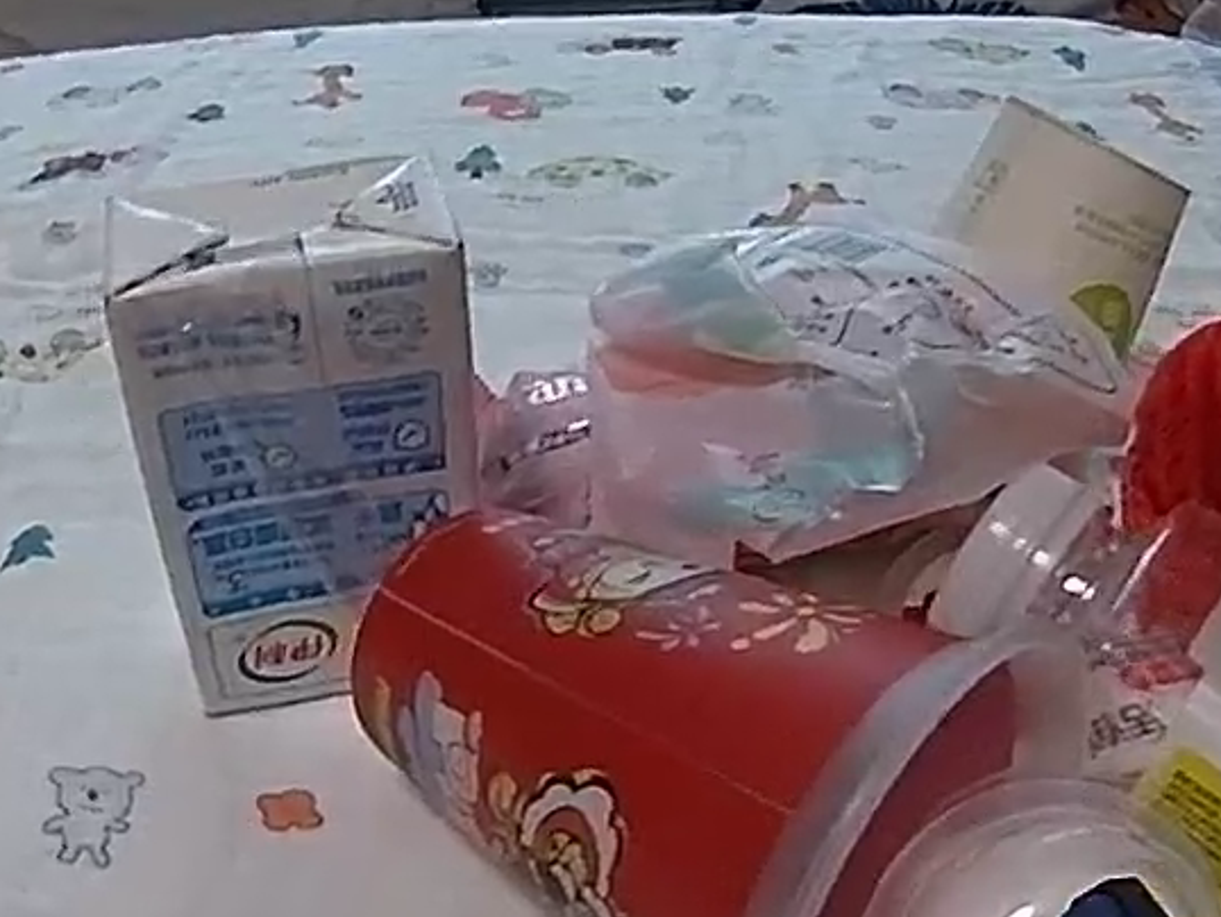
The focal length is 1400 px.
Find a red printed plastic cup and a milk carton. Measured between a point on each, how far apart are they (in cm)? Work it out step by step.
Red printed plastic cup: at (706, 756), depth: about 19.4 cm
Milk carton: at (291, 337), depth: about 24.1 cm
Gap in the image plane: about 9.1 cm
Depth gap = 24.1 - 19.4 = 4.7 cm
Straight-line distance = sqrt(gap in the image plane^2 + depth gap^2) = sqrt(9.1^2 + 4.7^2) = 10.2 cm
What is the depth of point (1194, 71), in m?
0.60
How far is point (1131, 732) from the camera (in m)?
0.26
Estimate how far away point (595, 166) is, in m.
0.51
